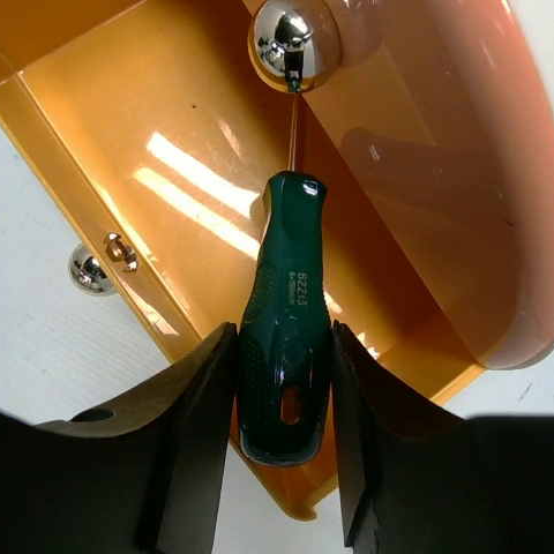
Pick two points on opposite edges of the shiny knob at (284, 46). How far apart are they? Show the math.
Real size ~ 2.4 cm
Opposite edges: (248, 46), (339, 46)
Size in the image = 339 - 248 = 91 px
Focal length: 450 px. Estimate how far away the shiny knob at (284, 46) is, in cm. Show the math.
Distance = focal length * real size / size in the image = 450 * 2.4 / 91 = 11.9 cm
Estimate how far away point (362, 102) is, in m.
0.116
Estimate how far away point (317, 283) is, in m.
0.142
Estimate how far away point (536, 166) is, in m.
0.083
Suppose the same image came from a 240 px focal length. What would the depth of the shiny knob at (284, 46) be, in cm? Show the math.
Distance = focal length * real size / size in the image = 240 * 2.4 / 91 = 6.3 cm
